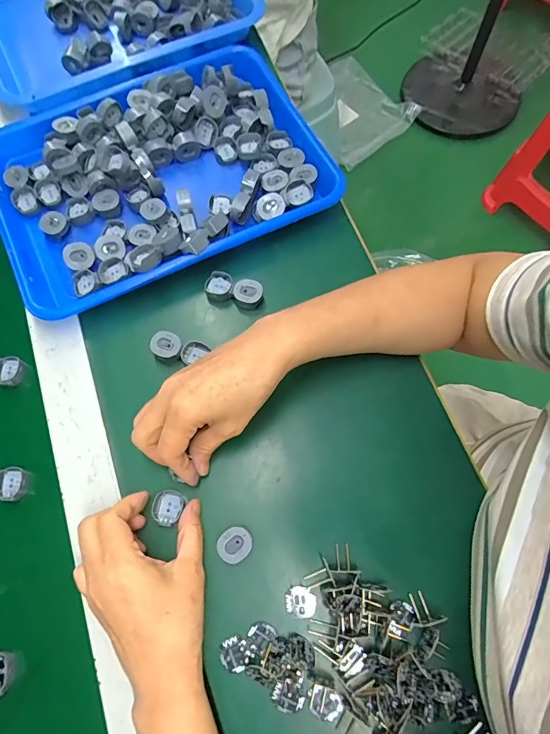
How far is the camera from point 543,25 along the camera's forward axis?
61.73 inches

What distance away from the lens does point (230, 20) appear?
53.2cm

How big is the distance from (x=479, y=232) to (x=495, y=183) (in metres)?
0.15

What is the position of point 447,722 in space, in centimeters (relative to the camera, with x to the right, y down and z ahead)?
(12.6, 26.0, 28.9)

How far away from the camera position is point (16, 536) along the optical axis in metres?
0.36

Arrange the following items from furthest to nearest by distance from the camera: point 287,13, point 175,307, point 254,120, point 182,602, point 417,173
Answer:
point 417,173 → point 287,13 → point 254,120 → point 175,307 → point 182,602

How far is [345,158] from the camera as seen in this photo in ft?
4.64

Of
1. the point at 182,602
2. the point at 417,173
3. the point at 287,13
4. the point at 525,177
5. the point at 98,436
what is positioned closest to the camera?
the point at 182,602

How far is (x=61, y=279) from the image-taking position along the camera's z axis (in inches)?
16.57

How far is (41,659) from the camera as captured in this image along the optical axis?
326mm

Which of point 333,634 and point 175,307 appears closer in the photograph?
point 333,634

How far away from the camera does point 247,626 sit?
12.27 inches

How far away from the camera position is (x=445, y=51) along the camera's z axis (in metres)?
1.51

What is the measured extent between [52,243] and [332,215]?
28.9 cm

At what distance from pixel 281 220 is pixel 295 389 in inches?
6.64

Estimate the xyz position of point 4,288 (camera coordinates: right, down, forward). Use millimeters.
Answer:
(-287, -81, 443)

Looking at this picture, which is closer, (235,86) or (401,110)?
(235,86)

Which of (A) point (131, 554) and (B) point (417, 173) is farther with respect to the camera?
(B) point (417, 173)

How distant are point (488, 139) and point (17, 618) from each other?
1.67 meters

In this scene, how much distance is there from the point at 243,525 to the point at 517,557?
0.20 m

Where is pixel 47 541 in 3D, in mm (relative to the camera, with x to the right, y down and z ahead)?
(-205, 158, 359)

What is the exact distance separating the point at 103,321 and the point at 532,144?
1.21 metres

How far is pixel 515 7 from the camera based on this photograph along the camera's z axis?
153.4 cm
